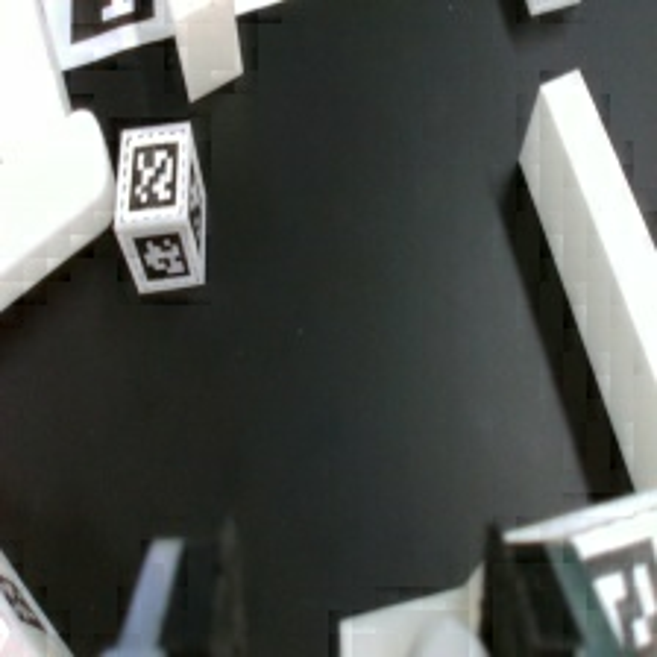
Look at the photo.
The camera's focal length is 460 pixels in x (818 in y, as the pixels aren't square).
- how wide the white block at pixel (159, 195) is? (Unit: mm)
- Around 36 mm, I'd say.
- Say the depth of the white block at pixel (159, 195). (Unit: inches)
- The white block at pixel (159, 195) sits about 7.9 in away.
